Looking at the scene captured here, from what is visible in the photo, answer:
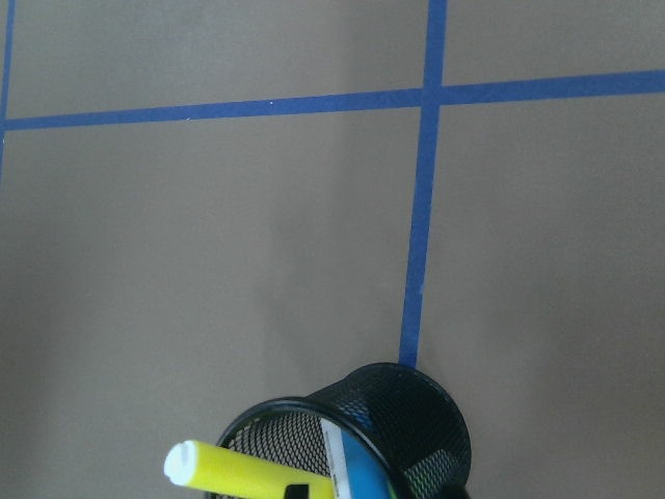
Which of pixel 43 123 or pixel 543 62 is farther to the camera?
pixel 43 123

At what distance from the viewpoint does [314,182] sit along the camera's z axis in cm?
28.6

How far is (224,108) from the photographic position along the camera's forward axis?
1.045 ft

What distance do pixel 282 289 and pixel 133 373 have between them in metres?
0.143

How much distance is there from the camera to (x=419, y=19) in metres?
0.259

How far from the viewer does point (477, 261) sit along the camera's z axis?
0.241 meters

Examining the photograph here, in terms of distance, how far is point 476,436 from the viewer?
9.40 inches

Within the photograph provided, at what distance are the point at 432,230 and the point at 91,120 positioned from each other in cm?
29.0

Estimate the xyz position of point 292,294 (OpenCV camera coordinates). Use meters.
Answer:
(-0.024, 0.028, 0.290)

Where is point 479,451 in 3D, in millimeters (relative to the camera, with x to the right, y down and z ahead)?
(73, 101, 238)

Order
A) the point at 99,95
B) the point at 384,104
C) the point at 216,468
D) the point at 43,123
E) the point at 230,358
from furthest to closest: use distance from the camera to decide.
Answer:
the point at 43,123 → the point at 99,95 → the point at 230,358 → the point at 384,104 → the point at 216,468

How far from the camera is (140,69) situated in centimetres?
35.6

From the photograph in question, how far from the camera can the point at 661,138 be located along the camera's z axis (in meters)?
0.208

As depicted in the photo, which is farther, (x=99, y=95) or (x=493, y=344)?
(x=99, y=95)

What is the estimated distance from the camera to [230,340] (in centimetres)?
31.0

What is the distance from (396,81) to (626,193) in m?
0.127

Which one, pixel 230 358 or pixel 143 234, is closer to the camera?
pixel 230 358

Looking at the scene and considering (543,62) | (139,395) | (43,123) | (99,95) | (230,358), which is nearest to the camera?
(543,62)

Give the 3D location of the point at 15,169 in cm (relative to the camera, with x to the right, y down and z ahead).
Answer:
(-28.2, -6.9, 42.5)

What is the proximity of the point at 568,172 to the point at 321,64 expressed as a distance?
5.97 inches

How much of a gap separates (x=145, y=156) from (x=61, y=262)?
0.400ft

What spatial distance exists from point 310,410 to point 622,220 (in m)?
0.160

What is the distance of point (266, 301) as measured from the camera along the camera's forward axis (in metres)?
0.298
